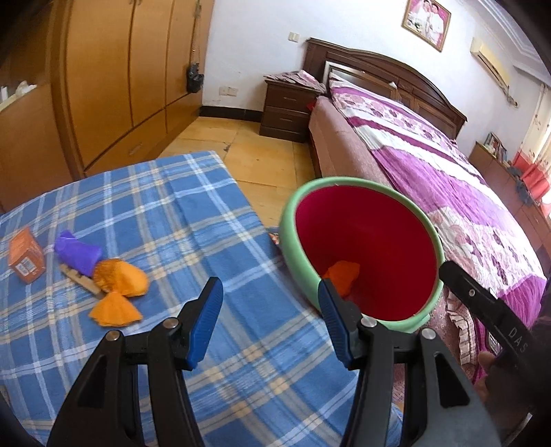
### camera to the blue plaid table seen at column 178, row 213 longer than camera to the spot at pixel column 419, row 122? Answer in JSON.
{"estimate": false}

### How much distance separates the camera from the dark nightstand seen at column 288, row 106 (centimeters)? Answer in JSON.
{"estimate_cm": 154.4}

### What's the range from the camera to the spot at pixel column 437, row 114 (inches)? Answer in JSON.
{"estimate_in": 62.1}

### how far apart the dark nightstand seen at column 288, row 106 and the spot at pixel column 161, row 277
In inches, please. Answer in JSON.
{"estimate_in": 68.1}

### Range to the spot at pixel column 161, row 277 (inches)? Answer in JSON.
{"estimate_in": 7.4}

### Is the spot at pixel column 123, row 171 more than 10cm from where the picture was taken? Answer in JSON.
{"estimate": true}

